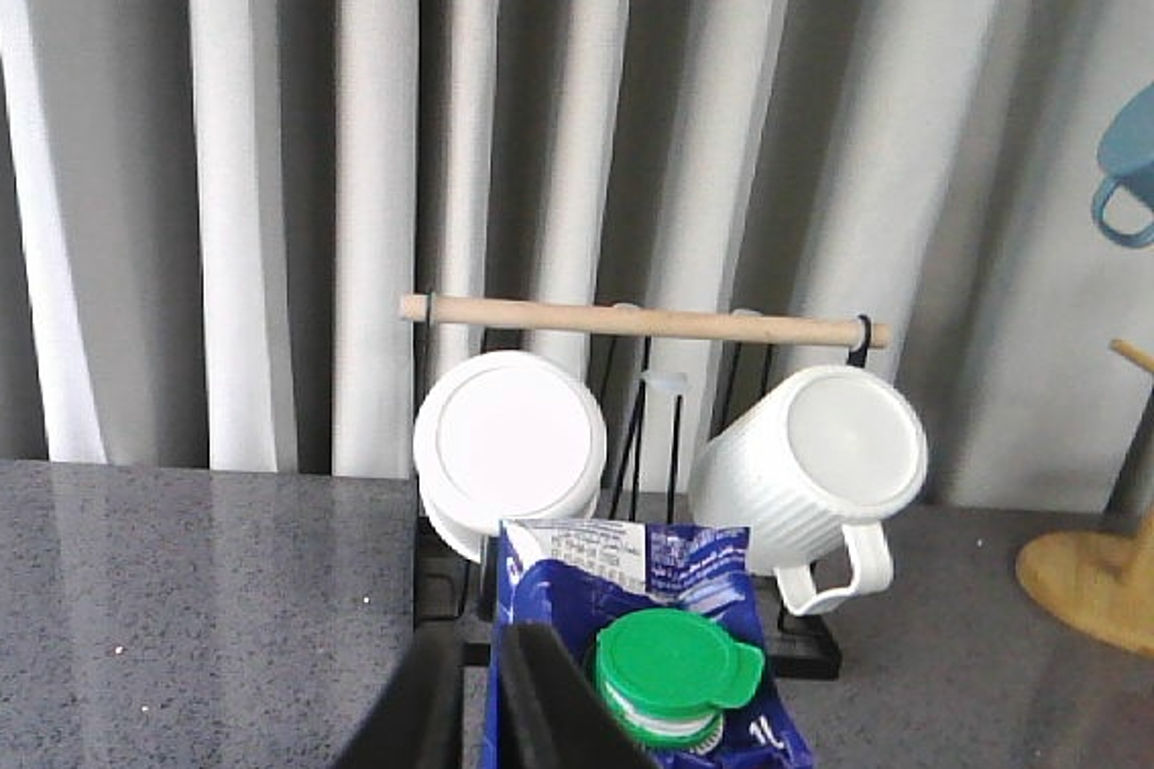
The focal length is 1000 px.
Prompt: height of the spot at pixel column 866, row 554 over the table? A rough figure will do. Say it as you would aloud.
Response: Ten centimetres

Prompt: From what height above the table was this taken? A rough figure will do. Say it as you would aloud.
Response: Thirty-three centimetres

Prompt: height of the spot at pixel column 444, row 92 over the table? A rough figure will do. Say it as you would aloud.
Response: Twenty-five centimetres

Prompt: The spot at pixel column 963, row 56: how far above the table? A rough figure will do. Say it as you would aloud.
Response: Thirty centimetres

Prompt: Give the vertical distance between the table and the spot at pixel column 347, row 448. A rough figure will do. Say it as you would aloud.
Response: Two centimetres

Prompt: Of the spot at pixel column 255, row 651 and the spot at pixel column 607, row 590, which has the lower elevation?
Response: The spot at pixel column 255, row 651

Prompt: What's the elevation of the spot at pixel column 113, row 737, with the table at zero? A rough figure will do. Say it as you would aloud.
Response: Zero centimetres

